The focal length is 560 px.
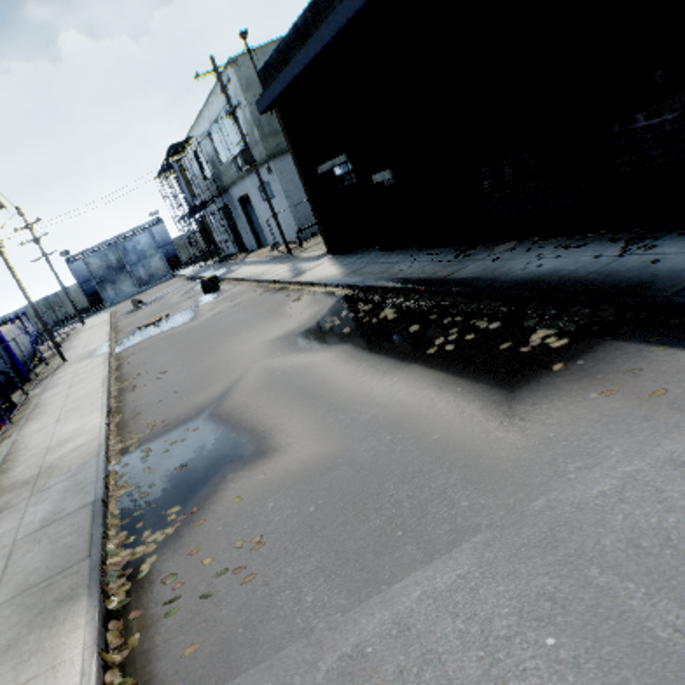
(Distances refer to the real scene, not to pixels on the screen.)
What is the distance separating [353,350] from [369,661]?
7577 mm

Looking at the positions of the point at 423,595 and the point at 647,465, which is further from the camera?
the point at 647,465

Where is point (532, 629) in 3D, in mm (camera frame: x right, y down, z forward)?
(1268, 1952, 3702)

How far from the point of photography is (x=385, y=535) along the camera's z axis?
5202 millimetres

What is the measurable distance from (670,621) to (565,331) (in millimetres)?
5235

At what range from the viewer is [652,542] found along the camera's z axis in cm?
412

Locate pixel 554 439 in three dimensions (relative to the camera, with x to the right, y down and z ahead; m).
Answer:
(2.09, 1.01, 5.80)

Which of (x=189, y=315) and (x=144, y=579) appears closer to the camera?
(x=144, y=579)

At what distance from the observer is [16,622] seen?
554 centimetres

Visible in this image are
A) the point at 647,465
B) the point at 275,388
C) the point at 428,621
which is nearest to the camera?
the point at 428,621

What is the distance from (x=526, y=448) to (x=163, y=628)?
4040 millimetres

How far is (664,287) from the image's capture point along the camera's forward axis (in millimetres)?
7929

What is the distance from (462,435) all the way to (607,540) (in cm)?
235

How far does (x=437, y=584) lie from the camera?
4.38m

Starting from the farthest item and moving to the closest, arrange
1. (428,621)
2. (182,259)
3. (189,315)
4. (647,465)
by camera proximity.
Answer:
(182,259) > (189,315) > (647,465) > (428,621)

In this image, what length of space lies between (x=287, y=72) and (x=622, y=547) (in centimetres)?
1586

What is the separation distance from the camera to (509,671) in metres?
3.45

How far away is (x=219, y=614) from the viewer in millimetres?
4877

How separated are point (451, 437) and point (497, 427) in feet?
1.66

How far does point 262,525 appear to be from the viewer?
6.12 meters

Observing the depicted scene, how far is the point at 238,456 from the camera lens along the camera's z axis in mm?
8220

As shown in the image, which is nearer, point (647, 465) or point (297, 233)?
point (647, 465)

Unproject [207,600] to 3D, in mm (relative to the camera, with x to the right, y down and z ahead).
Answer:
(-1345, 2565, 5139)
